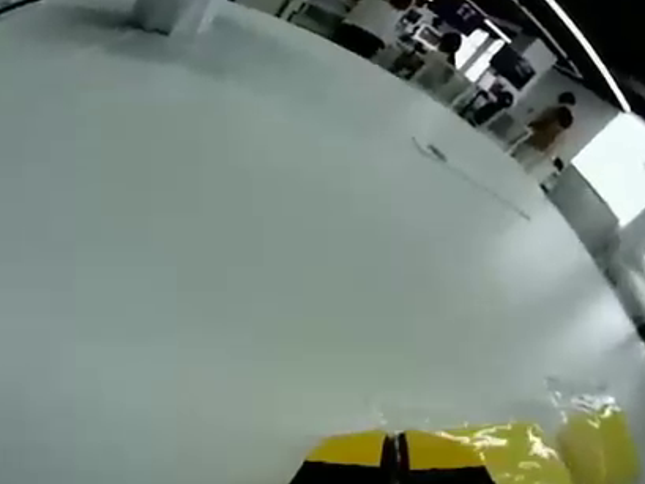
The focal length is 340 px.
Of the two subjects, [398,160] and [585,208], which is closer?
[398,160]

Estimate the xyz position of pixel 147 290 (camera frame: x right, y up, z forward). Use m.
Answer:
(-0.079, -0.019, 0.132)

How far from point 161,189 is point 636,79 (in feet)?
18.06

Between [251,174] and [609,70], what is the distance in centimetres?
549.1

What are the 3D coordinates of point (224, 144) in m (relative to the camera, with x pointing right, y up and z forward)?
(-0.075, 0.073, 0.236)

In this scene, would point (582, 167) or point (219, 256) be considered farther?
point (582, 167)

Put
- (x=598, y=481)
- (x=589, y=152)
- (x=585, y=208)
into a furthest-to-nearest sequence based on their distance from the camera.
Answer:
1. (x=589, y=152)
2. (x=585, y=208)
3. (x=598, y=481)

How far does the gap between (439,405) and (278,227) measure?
0.452ft

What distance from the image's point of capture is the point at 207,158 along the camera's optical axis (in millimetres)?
215

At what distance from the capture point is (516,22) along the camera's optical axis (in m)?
4.78

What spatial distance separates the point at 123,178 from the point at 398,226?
0.21 metres

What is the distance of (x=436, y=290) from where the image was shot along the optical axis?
230mm

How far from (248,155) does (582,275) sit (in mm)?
664

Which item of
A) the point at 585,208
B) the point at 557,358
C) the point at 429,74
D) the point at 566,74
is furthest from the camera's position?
the point at 566,74

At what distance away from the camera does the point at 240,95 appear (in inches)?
12.12

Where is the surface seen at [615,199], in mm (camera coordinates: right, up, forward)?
(4257, 785, 3511)

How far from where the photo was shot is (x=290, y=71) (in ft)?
1.44

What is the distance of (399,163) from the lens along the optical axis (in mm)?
379

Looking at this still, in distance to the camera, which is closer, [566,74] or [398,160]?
[398,160]

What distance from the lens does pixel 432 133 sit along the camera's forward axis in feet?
1.94

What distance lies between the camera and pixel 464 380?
0.18m

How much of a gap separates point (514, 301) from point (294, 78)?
1.295 feet

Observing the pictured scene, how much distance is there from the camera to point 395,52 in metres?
2.60
